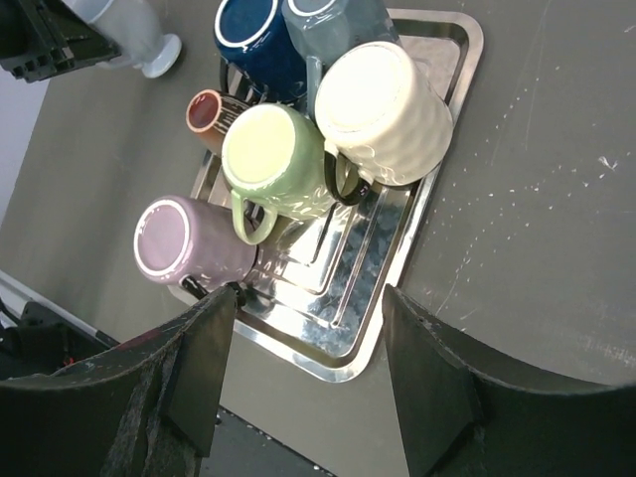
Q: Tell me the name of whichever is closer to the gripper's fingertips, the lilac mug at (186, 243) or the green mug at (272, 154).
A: The green mug.
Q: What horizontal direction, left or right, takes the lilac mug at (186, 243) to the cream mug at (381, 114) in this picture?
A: Right.
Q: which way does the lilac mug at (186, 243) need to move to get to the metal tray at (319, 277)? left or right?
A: Right.
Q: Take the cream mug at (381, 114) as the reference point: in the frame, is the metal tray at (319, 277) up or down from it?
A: Down.
